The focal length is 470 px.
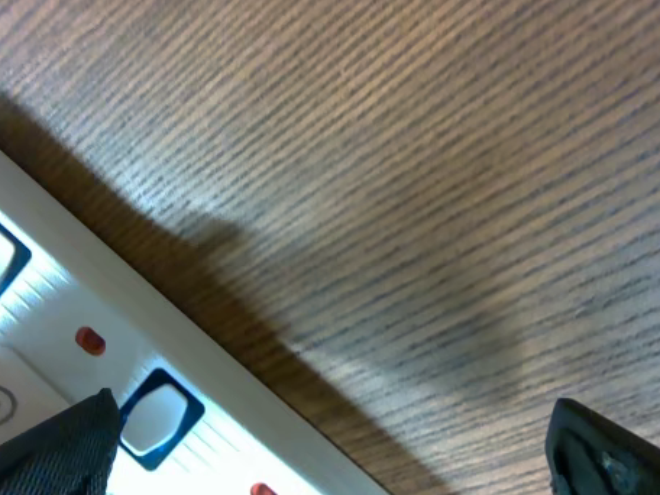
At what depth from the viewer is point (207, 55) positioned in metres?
0.105

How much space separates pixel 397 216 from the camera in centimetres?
10.4

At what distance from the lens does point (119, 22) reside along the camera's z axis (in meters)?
0.108

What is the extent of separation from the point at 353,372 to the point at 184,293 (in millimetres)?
48

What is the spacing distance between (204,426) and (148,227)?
51 mm

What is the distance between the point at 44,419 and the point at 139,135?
6.7cm

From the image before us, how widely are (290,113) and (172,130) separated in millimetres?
30

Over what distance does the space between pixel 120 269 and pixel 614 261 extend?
11.4 cm

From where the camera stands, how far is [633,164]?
90 mm

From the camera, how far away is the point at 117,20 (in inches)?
4.25

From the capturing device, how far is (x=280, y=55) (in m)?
0.101

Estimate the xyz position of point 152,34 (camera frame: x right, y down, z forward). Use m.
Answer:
(-0.040, -0.049, 0.107)

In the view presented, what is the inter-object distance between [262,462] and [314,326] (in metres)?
0.033

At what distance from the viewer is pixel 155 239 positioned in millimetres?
121

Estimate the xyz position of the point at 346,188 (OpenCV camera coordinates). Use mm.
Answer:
(4, -13, 105)

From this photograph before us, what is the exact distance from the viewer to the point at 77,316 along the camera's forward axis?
10.8 cm

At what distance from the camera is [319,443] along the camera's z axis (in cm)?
11.9

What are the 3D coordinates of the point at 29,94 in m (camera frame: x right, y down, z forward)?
(-0.077, -0.039, 0.119)
